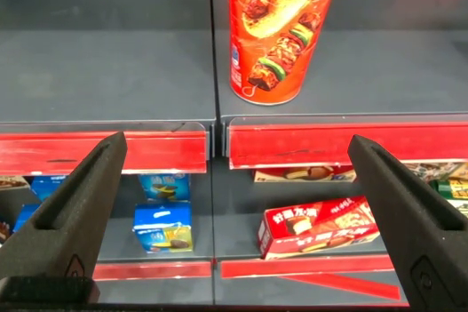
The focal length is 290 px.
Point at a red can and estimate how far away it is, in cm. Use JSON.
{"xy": [273, 45], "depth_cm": 20.4}
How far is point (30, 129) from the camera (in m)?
0.248
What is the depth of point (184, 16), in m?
0.332
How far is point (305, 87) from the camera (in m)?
0.262
